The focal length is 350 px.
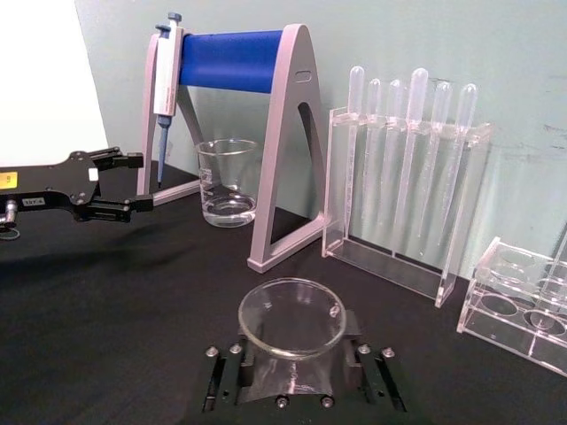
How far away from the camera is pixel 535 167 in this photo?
330mm

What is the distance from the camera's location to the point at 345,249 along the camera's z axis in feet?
1.506

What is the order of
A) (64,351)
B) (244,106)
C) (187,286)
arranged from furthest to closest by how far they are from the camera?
1. (244,106)
2. (187,286)
3. (64,351)

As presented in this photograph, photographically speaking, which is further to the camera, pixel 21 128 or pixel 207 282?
pixel 21 128

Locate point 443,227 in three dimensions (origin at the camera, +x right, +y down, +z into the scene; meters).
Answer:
(0.190, 0.017, 0.408)

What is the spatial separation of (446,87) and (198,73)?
1.030ft

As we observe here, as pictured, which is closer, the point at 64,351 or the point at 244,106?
the point at 64,351

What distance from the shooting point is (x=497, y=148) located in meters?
0.346

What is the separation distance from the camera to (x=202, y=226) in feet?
1.749

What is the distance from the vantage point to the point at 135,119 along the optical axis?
2.869ft

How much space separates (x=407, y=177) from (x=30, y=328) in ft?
1.423

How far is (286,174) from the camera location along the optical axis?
0.568 meters

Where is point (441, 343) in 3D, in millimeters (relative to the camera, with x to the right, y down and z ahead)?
(149, 122, 323)

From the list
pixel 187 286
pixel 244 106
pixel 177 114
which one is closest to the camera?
pixel 187 286

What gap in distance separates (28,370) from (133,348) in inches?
3.30

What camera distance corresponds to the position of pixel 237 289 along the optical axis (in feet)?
1.293

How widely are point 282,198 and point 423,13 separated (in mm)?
332

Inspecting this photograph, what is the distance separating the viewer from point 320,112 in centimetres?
42.2

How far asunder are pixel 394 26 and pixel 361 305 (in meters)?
0.304

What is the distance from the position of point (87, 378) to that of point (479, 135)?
391mm

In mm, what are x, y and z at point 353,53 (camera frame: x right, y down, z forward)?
(88, -192, 419)

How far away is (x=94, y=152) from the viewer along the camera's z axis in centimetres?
39.7

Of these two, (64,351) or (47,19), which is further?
(47,19)
